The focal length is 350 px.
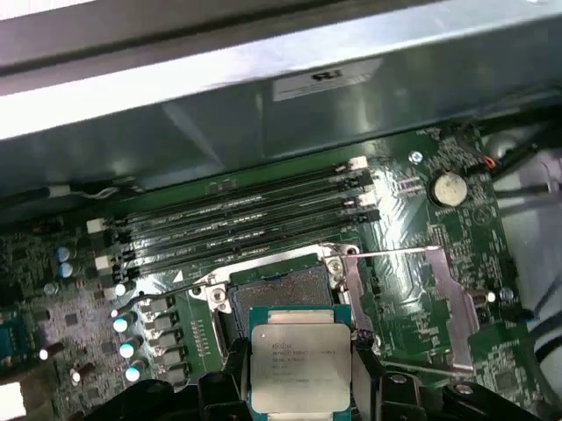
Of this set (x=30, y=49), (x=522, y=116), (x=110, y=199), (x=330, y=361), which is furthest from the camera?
(x=522, y=116)

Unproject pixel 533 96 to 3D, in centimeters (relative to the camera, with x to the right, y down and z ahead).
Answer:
(15.3, -7.2, 20.8)

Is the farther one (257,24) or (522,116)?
(522,116)

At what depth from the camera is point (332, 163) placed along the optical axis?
20.6cm

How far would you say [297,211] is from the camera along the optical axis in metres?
0.205

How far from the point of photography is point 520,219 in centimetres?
22.9

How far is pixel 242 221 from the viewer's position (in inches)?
8.06

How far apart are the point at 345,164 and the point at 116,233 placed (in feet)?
0.443

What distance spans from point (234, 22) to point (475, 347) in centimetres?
22.9

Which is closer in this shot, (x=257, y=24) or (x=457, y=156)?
(x=257, y=24)

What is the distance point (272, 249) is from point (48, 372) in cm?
14.7

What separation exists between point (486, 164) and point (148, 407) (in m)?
0.199

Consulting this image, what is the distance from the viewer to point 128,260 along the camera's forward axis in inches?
7.77

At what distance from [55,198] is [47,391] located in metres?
0.113

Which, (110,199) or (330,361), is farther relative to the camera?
(110,199)

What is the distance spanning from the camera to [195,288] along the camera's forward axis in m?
0.202

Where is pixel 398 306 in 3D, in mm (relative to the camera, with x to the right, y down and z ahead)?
(71, 55, 209)

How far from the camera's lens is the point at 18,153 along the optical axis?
105 millimetres

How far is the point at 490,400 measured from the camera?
9.6cm

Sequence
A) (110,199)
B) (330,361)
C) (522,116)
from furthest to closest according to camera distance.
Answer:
(522,116)
(110,199)
(330,361)

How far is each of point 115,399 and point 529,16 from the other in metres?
0.128

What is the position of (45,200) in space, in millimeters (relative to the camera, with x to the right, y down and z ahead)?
(-114, -7, 168)

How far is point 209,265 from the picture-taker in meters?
0.204
